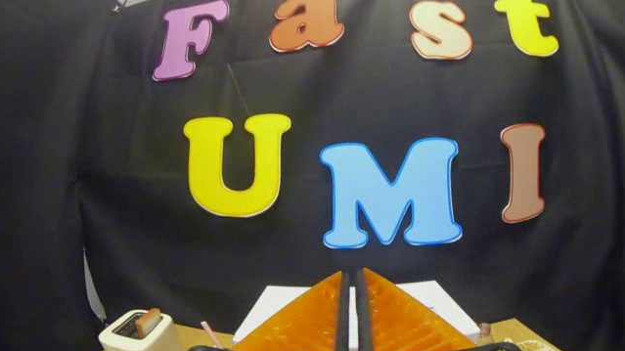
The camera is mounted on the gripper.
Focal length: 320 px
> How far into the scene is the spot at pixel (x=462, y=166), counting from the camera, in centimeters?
~72.4 cm.
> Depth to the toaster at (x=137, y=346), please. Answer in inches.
~19.5 in.
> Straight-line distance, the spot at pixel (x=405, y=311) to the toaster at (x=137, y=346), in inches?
~26.1 in.
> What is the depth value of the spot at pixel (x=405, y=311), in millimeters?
~106 mm.
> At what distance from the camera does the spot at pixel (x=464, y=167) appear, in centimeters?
~72.3 cm.
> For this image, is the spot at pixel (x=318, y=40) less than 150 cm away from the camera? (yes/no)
Yes.
